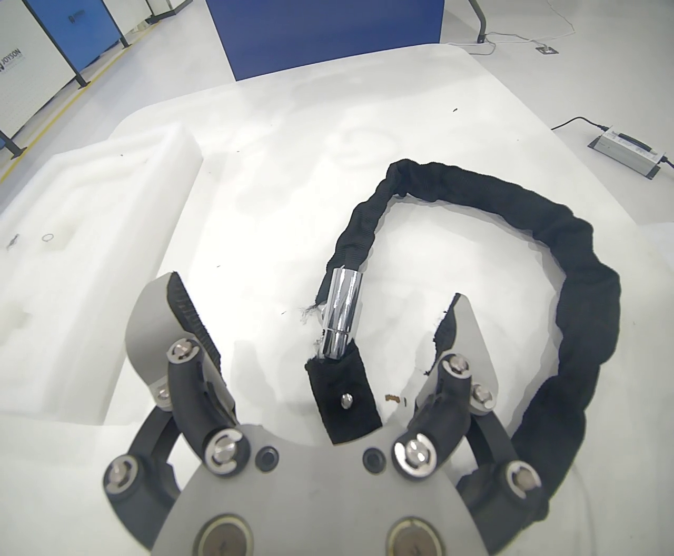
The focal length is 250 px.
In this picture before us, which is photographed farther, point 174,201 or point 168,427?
point 174,201

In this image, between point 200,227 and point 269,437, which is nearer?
point 269,437

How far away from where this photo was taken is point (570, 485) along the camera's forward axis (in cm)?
10.5

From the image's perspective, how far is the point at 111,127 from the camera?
1.94 meters

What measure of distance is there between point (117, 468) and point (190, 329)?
0.04 metres

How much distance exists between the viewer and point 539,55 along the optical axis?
1586 mm

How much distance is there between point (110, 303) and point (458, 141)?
342 millimetres

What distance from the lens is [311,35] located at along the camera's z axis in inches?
16.76

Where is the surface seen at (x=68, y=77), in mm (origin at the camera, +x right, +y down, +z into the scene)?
(-3101, -2498, 2688)

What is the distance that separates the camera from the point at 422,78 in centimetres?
33.1

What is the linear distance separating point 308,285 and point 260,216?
0.09 metres

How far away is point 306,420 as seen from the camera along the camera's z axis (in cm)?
14.2

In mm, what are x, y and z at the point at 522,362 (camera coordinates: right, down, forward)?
(113, 46, 138)

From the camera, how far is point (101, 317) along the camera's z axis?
0.557 ft

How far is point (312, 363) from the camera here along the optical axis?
0.14 meters

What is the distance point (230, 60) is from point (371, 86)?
0.32 m

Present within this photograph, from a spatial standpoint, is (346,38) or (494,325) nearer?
(494,325)

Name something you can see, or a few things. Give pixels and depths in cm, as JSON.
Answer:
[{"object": "chrome barrel", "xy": [342, 308], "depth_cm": 13.7}, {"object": "short black-covered block", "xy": [346, 402], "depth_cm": 12.8}, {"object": "black sleeve", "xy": [578, 252], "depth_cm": 14.6}]
